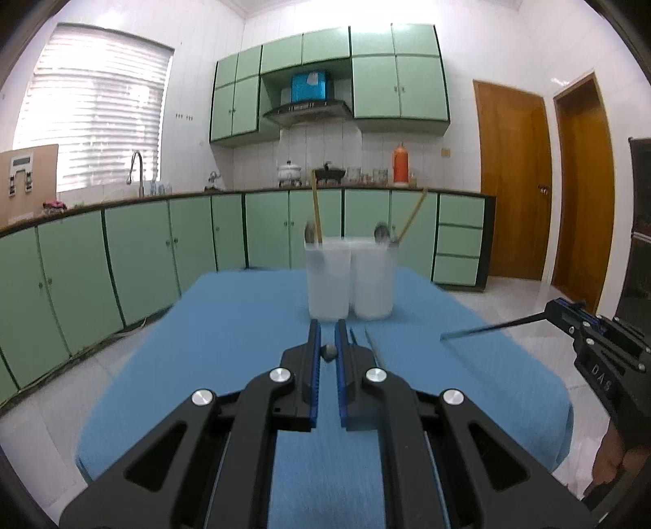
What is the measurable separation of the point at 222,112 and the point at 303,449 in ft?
9.234

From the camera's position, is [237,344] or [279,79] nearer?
[237,344]

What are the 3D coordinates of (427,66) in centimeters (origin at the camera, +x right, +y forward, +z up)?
(82.2, 143.1, 164.9)

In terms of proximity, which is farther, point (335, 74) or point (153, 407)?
point (335, 74)

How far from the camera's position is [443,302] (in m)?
0.458

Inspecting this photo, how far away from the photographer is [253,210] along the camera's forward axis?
85.13 inches

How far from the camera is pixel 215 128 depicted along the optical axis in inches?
85.05

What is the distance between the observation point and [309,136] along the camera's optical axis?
7.719ft

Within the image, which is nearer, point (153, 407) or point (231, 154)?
point (153, 407)

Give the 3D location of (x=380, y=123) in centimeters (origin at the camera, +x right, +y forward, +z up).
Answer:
(45.3, 182.2, 121.1)

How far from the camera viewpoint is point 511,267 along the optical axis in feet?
6.790

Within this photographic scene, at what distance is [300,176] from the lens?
2.261 m

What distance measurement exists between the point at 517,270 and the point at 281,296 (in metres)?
2.596

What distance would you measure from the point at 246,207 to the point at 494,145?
245.8 cm

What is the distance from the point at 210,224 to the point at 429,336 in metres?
1.834

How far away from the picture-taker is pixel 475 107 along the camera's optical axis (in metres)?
1.752

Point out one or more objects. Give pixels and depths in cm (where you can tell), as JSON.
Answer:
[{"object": "dark counter", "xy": [154, 199], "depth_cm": 122.8}, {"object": "grey chopstick", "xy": [328, 352], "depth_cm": 11.0}, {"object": "blue table cloth", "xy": [228, 338], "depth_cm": 33.6}, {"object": "thin rod", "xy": [489, 328]}]

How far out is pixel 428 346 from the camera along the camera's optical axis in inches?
12.46
